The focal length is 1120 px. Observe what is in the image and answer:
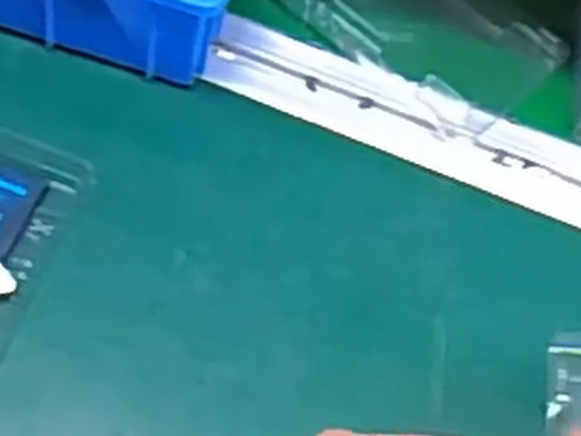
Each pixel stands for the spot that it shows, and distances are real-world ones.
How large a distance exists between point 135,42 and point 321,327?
144mm

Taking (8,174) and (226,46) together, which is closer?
(8,174)

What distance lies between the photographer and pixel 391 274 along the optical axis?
18.30 inches

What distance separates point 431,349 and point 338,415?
0.048 m

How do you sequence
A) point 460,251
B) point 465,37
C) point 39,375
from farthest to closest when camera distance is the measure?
1. point 465,37
2. point 460,251
3. point 39,375

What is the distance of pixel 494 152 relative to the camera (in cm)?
51.0

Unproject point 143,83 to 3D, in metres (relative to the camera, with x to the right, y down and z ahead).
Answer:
(-0.066, -0.060, 0.493)

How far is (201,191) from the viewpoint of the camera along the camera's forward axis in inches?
18.54

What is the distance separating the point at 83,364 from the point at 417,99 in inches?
7.66

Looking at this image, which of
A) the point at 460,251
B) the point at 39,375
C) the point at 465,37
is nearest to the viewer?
the point at 39,375

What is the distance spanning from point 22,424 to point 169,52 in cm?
16.7

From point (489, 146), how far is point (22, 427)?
23.8 cm

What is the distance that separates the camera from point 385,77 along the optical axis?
515 mm

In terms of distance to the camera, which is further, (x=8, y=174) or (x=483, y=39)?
(x=483, y=39)

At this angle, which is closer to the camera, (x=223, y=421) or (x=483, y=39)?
(x=223, y=421)

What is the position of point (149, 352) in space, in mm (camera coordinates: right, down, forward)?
(-55, 52, 432)

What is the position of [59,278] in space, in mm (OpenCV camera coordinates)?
(-92, 24, 441)

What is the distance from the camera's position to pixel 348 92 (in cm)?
51.5

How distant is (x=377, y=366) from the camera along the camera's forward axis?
0.446 meters

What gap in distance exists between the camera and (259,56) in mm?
519

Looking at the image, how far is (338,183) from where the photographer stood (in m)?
0.482

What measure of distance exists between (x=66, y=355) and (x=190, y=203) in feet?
0.275

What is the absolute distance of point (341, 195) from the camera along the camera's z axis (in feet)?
1.572
